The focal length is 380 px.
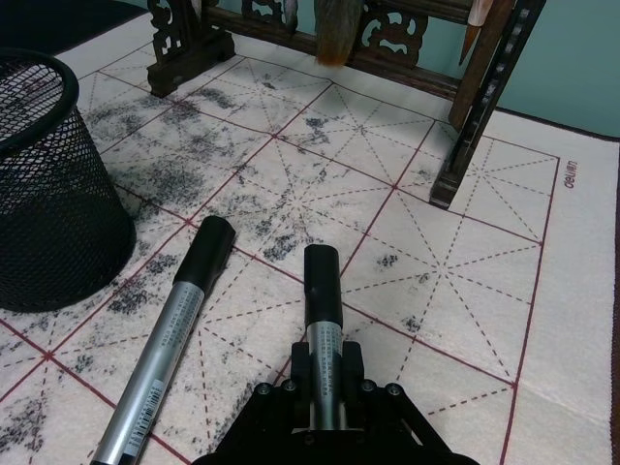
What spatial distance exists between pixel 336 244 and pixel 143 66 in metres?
0.273

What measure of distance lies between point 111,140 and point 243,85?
0.124 m

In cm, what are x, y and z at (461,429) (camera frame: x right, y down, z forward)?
(6.8, 8.7, 16.8)

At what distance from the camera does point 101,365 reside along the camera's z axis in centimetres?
18.0

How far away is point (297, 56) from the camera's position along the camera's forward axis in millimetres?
382

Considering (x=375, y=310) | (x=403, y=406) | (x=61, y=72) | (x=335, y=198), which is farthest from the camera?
(x=335, y=198)

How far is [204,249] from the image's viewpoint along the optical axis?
0.677 ft

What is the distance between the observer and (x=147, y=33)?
40.5cm

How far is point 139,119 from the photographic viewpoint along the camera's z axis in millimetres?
307

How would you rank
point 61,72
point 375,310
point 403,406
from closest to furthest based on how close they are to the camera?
point 403,406, point 61,72, point 375,310

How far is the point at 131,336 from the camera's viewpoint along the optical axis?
190 mm

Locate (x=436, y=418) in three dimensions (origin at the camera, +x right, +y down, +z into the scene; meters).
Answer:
(0.058, 0.084, 0.171)

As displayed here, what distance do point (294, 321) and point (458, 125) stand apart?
0.169 meters

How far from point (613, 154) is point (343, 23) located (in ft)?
0.781

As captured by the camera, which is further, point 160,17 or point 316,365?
point 160,17

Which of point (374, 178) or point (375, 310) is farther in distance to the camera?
point (374, 178)

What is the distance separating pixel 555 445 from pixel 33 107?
29.7cm

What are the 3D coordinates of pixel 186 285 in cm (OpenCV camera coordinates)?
(-6.1, 2.7, 19.2)

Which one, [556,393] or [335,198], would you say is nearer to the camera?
[556,393]

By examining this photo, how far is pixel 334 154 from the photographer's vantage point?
286mm

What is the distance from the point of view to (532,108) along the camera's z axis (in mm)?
336

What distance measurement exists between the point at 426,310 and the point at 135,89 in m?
0.304

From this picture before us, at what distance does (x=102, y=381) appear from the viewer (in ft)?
0.576
